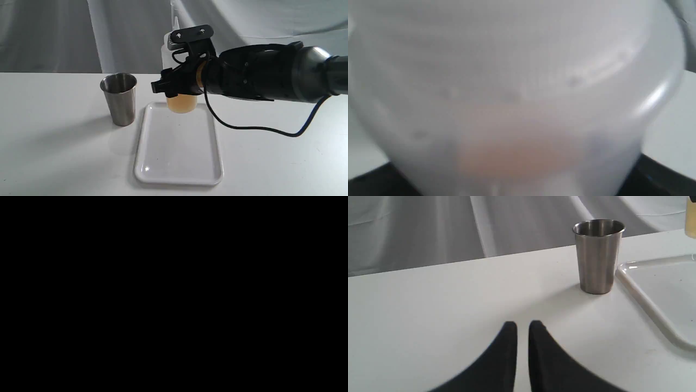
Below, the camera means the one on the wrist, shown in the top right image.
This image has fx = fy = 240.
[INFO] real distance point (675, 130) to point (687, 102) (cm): 5.6
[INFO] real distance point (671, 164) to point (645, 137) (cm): 4.1
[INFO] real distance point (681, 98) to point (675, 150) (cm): 8.9
